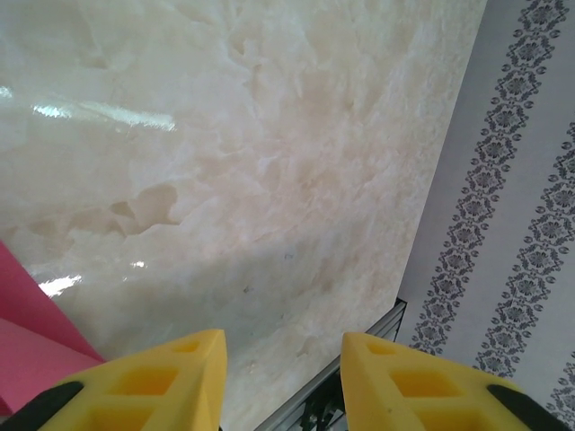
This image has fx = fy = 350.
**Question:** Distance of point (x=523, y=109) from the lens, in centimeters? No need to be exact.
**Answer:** 65cm

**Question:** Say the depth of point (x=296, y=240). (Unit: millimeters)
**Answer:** 337mm

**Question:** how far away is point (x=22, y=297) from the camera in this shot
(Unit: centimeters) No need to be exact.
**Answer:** 15cm

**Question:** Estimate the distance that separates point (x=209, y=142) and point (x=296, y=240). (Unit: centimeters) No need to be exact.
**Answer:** 15cm

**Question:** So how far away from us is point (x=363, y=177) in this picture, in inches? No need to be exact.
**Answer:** 16in

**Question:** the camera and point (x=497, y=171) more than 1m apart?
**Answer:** no

